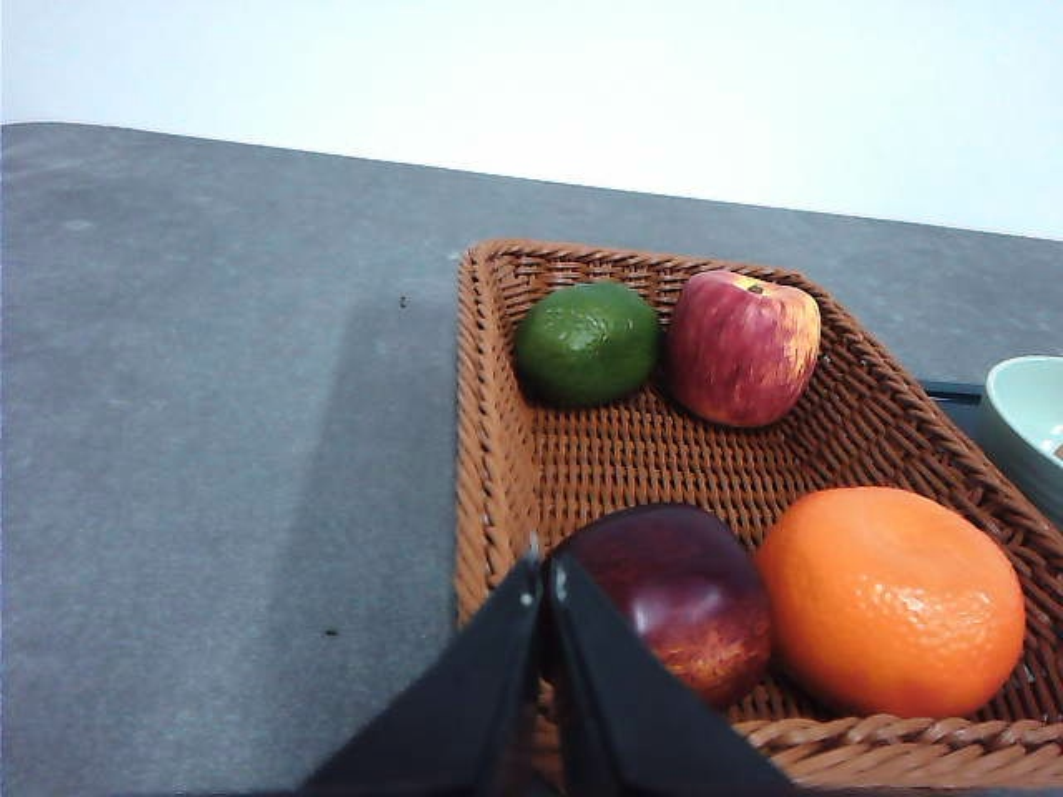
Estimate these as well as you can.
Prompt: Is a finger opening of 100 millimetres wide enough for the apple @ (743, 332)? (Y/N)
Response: Y.

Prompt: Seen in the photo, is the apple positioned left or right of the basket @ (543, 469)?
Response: Right.

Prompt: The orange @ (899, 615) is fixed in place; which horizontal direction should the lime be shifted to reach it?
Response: Right.

